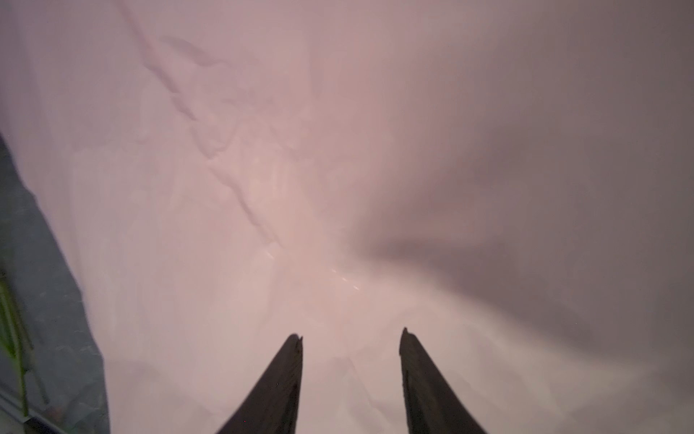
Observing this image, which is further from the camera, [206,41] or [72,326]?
[72,326]

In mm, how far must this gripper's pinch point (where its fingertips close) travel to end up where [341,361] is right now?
66

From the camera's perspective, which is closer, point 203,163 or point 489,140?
point 489,140

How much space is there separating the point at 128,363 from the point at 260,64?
30.3cm

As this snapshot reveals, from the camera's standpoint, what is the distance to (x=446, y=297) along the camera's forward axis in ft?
0.395

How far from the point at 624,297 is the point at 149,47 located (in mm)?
295

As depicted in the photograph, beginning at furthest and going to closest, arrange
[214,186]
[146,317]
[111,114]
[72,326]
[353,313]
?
[72,326] > [146,317] > [111,114] > [214,186] > [353,313]

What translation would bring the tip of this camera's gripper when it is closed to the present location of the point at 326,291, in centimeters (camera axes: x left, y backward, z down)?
(1.3, -5.1, -0.4)

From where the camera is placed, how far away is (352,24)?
0.118m

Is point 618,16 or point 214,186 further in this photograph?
point 214,186

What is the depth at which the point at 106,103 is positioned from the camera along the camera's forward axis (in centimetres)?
19.8

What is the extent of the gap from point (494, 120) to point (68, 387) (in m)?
0.550

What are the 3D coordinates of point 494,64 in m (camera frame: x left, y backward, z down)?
(-0.059, -0.100, -0.056)

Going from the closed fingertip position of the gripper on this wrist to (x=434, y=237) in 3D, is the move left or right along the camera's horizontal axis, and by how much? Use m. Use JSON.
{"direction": "right", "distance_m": 0.042}

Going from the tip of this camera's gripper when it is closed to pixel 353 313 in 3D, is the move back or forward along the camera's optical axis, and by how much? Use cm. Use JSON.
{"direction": "forward", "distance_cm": 4.6}

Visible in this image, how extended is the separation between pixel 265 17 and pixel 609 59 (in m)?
0.156

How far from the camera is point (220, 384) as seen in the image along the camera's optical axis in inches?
7.69

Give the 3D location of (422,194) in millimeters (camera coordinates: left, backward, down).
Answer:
(-35, -118, -7)

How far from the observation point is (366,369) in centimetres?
14.3

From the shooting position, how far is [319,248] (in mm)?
143

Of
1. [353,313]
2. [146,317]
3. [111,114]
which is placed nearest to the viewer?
[353,313]

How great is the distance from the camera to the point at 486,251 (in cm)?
11.1

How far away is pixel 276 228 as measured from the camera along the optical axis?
0.152m

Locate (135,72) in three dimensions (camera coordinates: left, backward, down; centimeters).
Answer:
(15.9, -18.0, -9.4)

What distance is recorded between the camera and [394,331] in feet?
0.436

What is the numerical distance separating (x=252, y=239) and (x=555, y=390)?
0.173 meters

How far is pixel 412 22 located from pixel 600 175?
0.314 feet
